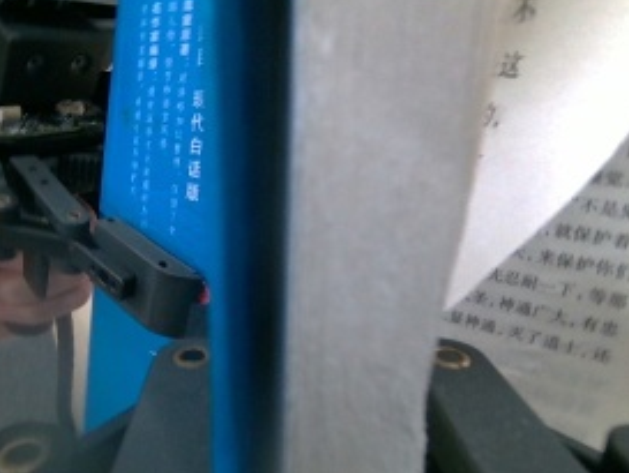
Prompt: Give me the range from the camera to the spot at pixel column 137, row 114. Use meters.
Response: 0.172 m

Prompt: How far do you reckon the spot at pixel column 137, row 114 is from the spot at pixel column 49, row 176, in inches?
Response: 1.5 in

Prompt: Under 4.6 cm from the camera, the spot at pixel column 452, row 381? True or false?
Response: False

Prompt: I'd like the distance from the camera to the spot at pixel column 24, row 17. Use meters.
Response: 0.176 m

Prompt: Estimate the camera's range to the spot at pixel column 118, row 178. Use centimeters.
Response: 17.5 cm

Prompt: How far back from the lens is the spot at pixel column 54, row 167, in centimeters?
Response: 18.8 cm

